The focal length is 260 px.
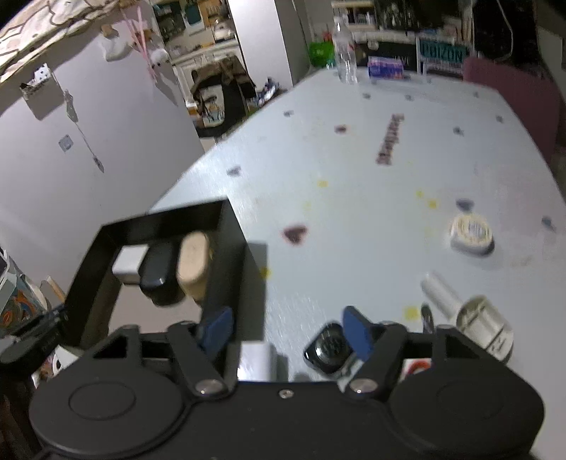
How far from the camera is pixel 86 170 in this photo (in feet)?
2.682

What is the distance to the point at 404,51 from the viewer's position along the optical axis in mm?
1320

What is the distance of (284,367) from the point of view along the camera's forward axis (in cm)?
20.9

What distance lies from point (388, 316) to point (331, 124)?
415 millimetres

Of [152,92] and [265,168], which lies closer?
[265,168]

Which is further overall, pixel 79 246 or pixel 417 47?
pixel 417 47

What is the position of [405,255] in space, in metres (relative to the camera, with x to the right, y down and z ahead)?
(0.124, 0.010, 0.261)

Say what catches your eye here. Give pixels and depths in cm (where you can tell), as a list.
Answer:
- pale block [256, 357]: 18.6 cm
- round white tape roll [471, 233]: 24.0 cm
- clear lidded container [484, 326]
- white table [354, 183]: 35.4 cm
- white cylinder [438, 292]: 20.7 cm

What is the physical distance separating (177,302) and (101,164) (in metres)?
0.996

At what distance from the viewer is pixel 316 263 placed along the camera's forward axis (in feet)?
0.908

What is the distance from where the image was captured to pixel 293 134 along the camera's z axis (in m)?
0.492

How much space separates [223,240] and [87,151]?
3.350 ft

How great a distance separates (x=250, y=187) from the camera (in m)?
0.393

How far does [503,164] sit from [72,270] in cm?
143.0

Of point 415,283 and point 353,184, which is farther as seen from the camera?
point 353,184

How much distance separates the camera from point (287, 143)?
467 millimetres

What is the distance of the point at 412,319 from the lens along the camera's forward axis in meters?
0.214

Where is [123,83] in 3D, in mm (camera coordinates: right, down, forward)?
(-727, -710, 823)
